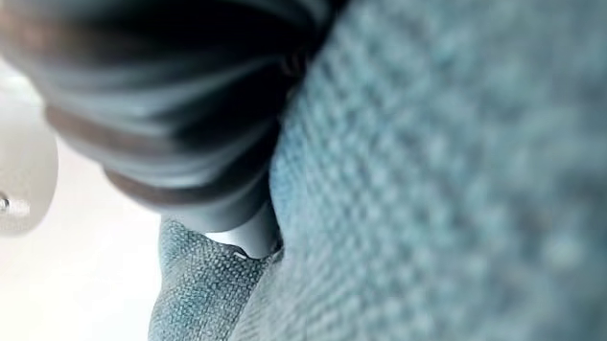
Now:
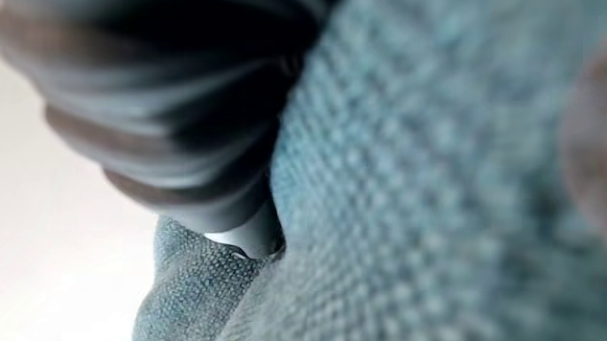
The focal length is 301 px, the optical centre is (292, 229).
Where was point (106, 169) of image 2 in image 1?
on the gripper
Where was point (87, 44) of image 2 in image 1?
on the gripper
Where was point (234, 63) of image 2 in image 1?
on the gripper
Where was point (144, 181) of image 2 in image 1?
on the gripper
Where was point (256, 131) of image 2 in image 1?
on the gripper
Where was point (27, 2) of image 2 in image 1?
on the gripper
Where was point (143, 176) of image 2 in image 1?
on the gripper
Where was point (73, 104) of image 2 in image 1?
on the gripper
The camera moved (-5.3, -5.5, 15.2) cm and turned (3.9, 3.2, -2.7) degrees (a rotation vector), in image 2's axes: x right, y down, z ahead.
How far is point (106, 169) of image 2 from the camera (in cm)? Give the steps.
Match in image 1: it moves with the camera, so can't triangulate
Depth by eye ≈ 6.6 cm
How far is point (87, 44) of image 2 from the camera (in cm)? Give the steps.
Match in image 1: it moves with the camera, so can't triangulate
Depth by eye ≈ 4.2 cm
